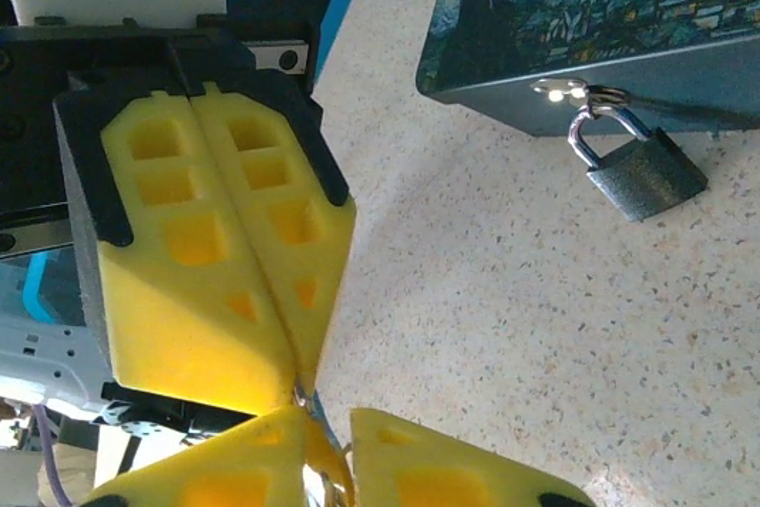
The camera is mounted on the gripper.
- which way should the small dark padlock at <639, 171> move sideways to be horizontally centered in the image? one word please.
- left
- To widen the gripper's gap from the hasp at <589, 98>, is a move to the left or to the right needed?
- left
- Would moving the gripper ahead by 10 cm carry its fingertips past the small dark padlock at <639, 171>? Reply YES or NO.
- NO
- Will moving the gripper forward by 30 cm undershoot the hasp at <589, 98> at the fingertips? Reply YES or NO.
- NO
